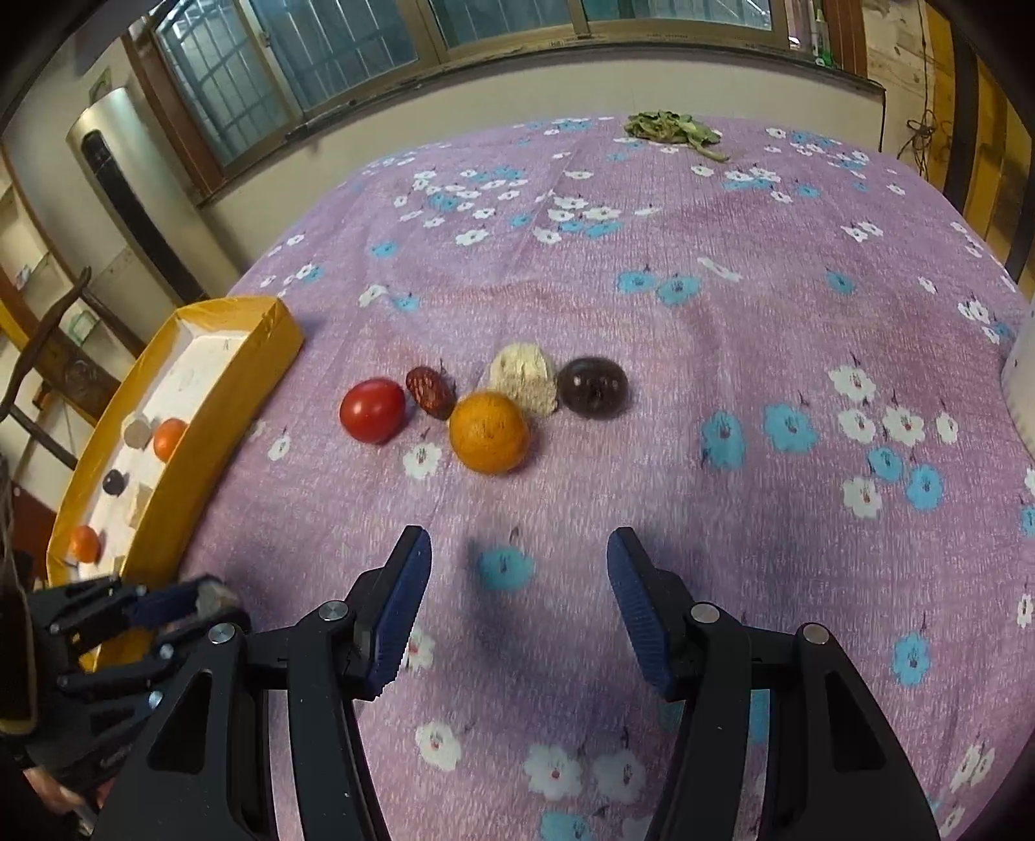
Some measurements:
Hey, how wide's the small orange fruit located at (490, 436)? 2.7 centimetres
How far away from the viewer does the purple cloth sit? 16.6 centimetres
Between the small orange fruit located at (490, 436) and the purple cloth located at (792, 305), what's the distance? 17.4 centimetres
